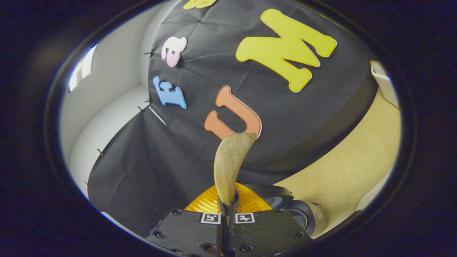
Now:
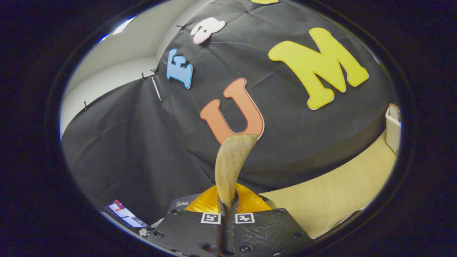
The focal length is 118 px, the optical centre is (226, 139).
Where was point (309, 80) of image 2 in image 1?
[281, 68]
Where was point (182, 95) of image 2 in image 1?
[182, 115]
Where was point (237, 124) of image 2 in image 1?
[238, 126]
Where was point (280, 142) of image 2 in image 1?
[282, 130]
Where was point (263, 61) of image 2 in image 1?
[235, 65]
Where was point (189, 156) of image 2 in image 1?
[210, 165]
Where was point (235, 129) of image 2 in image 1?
[237, 130]
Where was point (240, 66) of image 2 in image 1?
[219, 75]
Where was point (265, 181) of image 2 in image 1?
[282, 167]
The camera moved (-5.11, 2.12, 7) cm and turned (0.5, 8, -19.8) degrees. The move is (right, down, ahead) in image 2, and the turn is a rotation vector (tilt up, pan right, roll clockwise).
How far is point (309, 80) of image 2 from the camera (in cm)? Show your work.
Same point in image 1: (281, 68)
Lens distortion: too large to triangulate
Depth by eye ≈ 31.9 cm
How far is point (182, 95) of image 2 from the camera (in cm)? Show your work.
Same point in image 1: (182, 115)
Lens distortion: too large to triangulate
Depth by eye ≈ 69.6 cm
